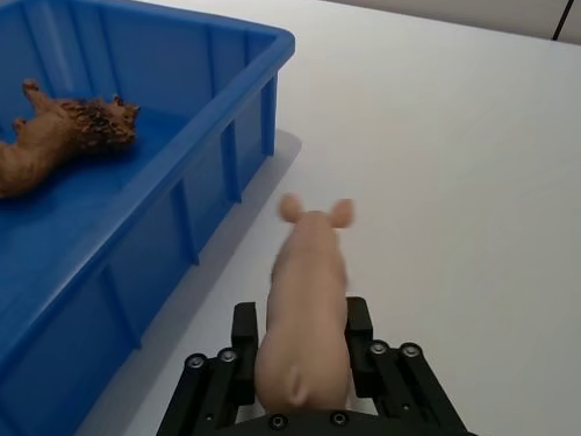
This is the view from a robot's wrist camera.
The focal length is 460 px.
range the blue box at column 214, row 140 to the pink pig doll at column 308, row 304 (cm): 9.0
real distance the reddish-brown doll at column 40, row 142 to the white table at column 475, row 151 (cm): 27.2
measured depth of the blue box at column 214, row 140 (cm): 20.4
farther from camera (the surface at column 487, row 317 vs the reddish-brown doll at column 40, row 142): reddish-brown doll at column 40, row 142
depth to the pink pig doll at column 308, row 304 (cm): 15.5
